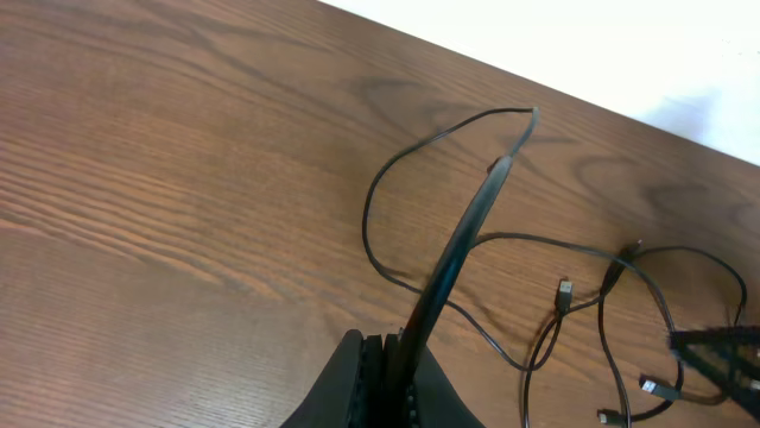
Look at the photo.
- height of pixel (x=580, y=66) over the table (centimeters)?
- Its height is 4.8 cm.
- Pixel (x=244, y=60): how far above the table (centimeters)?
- It's 0.0 cm up.
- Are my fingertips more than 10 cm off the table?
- yes
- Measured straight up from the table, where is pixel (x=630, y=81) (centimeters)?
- Its height is 5.5 cm.
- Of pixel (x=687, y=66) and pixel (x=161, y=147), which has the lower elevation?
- Pixel (x=161, y=147) is lower.
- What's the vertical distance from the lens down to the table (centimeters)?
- It's 39.8 cm up.
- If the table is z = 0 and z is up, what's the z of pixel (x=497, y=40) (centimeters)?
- Its height is 4.0 cm.
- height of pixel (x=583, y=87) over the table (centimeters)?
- Its height is 1.8 cm.
